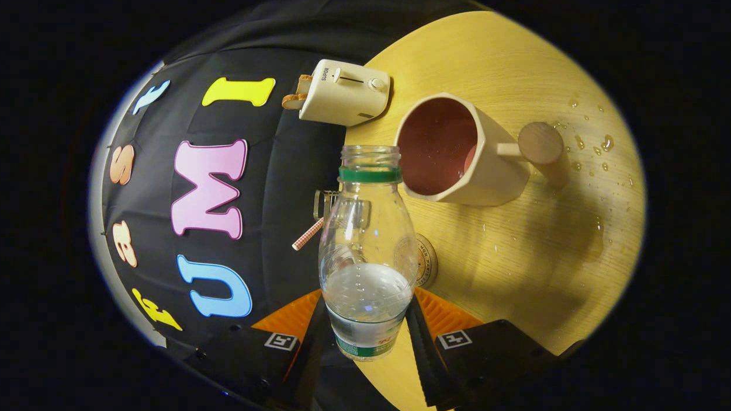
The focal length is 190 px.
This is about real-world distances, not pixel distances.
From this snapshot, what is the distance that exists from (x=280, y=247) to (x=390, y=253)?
625 millimetres

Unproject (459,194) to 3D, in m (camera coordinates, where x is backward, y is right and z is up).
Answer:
(-0.118, 0.063, 0.009)

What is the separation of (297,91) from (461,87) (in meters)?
0.364

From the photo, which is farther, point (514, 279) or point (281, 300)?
point (281, 300)

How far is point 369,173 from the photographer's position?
0.283ft

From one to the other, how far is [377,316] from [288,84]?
2.855 ft

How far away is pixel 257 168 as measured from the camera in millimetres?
571

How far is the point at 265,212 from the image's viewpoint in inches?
23.18

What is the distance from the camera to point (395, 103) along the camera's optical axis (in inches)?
14.25

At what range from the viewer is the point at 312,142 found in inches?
25.49

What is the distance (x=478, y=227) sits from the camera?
19.2cm

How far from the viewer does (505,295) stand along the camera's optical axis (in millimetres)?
141

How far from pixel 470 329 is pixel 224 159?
74.9 centimetres

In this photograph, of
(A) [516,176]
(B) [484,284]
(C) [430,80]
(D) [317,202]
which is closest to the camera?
(A) [516,176]

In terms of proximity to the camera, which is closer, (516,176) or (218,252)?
(516,176)

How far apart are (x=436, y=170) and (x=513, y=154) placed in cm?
9.0

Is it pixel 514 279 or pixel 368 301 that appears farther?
pixel 514 279

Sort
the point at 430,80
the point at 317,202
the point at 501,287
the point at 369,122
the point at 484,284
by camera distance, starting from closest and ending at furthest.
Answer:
the point at 501,287, the point at 484,284, the point at 430,80, the point at 317,202, the point at 369,122

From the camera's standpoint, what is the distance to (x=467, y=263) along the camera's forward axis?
0.654ft

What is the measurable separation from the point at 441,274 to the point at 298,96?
491 mm

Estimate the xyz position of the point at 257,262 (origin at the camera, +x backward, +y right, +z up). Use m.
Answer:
(-0.577, -0.388, -0.229)

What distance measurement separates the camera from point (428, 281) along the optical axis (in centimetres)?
24.5

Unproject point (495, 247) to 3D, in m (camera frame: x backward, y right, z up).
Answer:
(-0.168, 0.140, -0.051)
